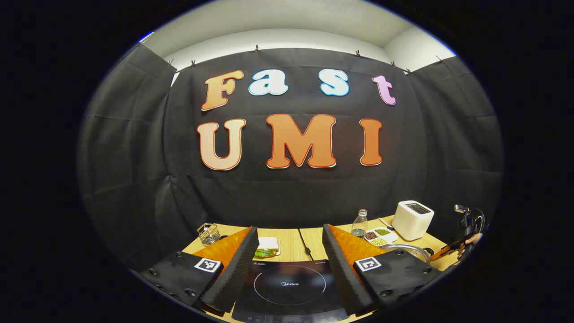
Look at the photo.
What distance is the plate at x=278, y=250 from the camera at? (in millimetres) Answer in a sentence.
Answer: Along the camera's viewing axis, the plate at x=278, y=250 is 480 mm out.
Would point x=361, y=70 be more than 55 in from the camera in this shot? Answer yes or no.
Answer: no
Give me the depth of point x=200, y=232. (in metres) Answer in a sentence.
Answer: In camera coordinates, point x=200, y=232 has a depth of 0.447 m.
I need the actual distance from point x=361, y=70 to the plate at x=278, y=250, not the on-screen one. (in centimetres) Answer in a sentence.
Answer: The distance from point x=361, y=70 to the plate at x=278, y=250 is 128.1 cm.
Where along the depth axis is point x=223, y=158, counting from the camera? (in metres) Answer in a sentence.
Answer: Point x=223, y=158 is at a depth of 0.722 m.
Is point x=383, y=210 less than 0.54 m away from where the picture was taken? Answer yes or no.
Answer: no
